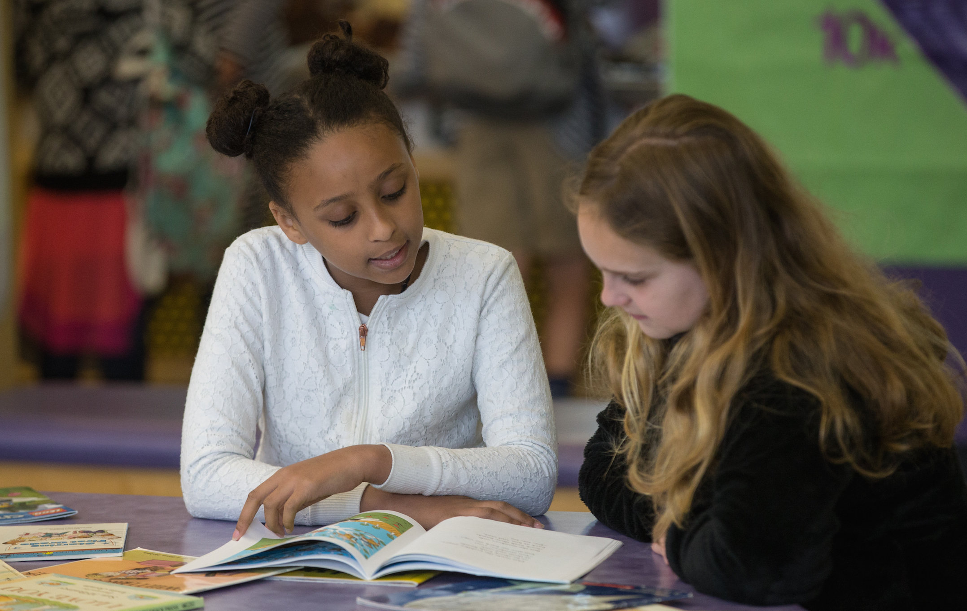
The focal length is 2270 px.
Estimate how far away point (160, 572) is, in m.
2.148
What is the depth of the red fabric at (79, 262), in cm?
507.2
